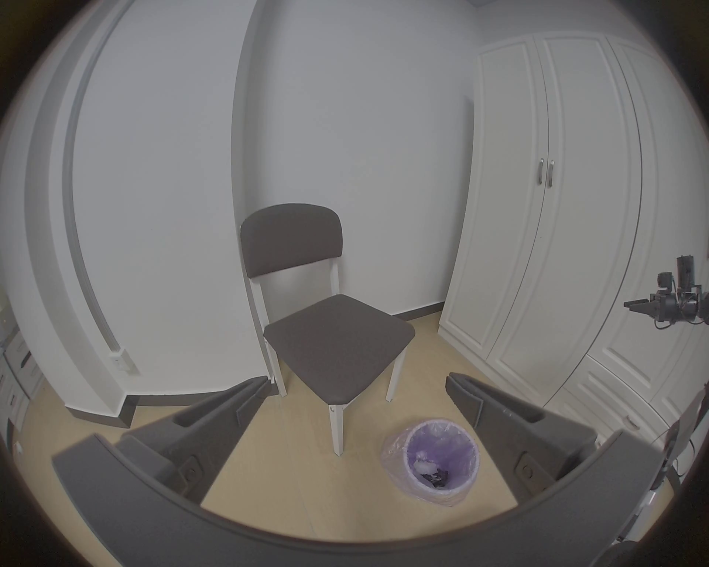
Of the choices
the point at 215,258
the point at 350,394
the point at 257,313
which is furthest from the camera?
the point at 257,313

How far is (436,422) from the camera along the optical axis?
0.48m

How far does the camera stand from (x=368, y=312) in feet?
2.27

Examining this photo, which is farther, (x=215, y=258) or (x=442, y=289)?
(x=442, y=289)

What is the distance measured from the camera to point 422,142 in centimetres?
85.3

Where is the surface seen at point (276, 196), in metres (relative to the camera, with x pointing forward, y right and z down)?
(0.724, -0.321, -0.372)

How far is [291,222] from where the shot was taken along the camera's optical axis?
568 mm

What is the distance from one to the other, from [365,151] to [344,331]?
2.604 ft

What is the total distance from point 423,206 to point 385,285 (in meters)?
0.53

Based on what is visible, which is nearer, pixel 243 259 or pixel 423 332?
pixel 243 259

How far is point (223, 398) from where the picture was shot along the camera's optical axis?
0.06 m

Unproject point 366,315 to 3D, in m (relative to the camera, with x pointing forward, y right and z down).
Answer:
(0.671, 0.045, 0.108)

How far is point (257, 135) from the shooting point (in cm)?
58.7

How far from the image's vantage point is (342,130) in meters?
0.70

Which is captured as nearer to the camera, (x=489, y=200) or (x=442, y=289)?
(x=489, y=200)

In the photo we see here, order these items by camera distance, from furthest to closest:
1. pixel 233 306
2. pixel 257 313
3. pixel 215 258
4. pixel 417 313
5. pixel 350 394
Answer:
1. pixel 417 313
2. pixel 257 313
3. pixel 233 306
4. pixel 215 258
5. pixel 350 394

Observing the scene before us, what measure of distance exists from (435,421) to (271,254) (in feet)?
2.35

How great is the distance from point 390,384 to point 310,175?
0.95 m

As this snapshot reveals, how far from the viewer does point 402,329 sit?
607 mm

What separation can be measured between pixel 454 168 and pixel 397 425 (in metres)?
1.43

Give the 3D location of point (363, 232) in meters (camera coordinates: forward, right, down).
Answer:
(0.953, 0.053, -0.268)

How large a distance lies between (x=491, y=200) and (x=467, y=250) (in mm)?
289

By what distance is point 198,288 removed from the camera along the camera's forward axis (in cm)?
49.8
